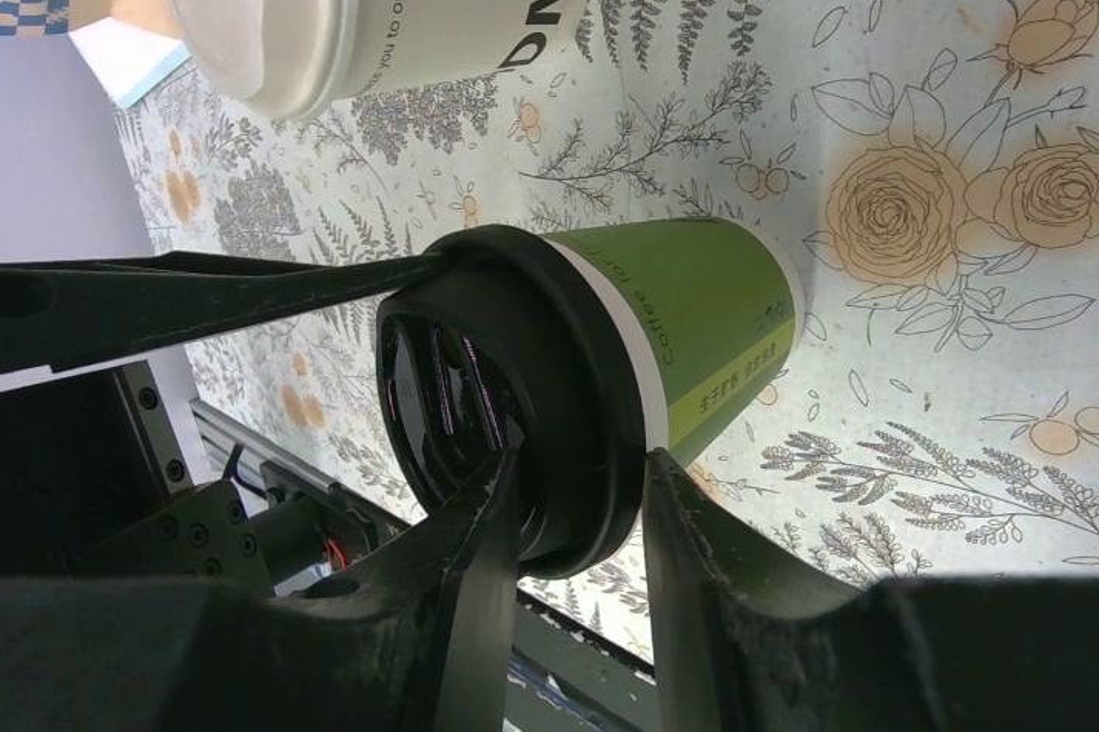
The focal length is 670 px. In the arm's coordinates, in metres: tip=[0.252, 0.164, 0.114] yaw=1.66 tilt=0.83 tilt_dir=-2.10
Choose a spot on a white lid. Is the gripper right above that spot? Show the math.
White lid: pixel (270, 39)
Where the gripper would land: (776, 336)
Gap right in the image ≈ -0.096 m
Gap up in the image ≈ 0.086 m
Image right, in the arm's axes = (cos(yaw), sin(yaw)) = (cos(1.66), sin(1.66)) = (-0.089, 0.996)
Image up, in the arm's axes = (-sin(yaw), cos(yaw)) = (-0.996, -0.089)
Move = gap right × image right + gap up × image up = -0.096 × (-0.089, 0.996) + 0.086 × (-0.996, -0.089) = (-0.077, -0.103) m
New position = tip + move = (0.252, 0.164) + (-0.077, -0.103) = (0.175, 0.061) m
Distance to move = √((-0.077)² + (-0.103)²) = 0.129 m
Lined up (within 0.02 m)? 0.129 ≥ 0.02, so no
